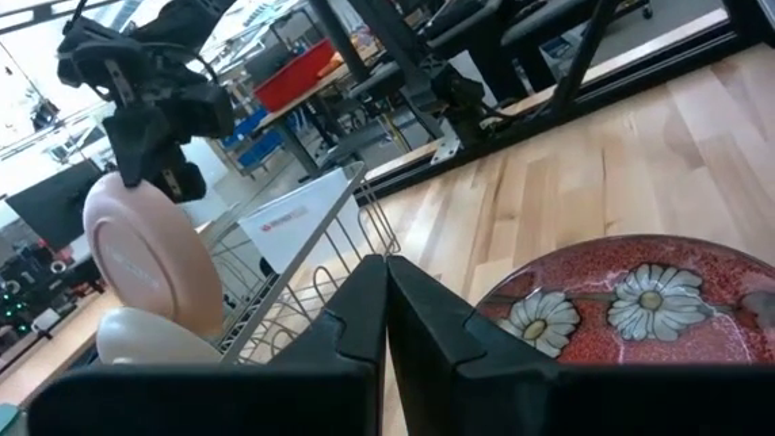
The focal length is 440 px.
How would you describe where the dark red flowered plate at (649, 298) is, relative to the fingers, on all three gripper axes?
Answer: Right 19.4 cm, down 10.9 cm, forward 15.5 cm
